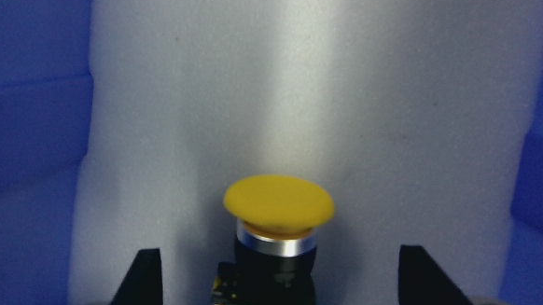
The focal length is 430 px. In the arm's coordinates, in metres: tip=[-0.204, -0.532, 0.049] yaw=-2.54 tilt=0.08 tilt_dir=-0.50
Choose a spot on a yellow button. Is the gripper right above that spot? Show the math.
Yellow button: pixel (285, 205)
Spot straight below the gripper: (278, 261)
Error right in the image ≈ 0.003 m
Error up in the image ≈ 0.021 m
Image right, in the arm's axes = (cos(yaw), sin(yaw)) = (cos(-2.54), sin(-2.54)) = (-0.824, -0.566)
Image up, in the arm's axes = (-sin(yaw), cos(yaw)) = (0.566, -0.824)
Move = error right · image right + error up · image up = 0.003 · (-0.824, -0.566) + 0.021 · (0.566, -0.824) = (0.009, -0.019) m
Goal = tip + move = (-0.204, -0.532) + (0.009, -0.019) = (-0.195, -0.551) m
Distance to move = √(0.009² + (-0.019)²) = 0.021 m
Lined up (within 0.02 m)? 0.021 ≥ 0.02, so no
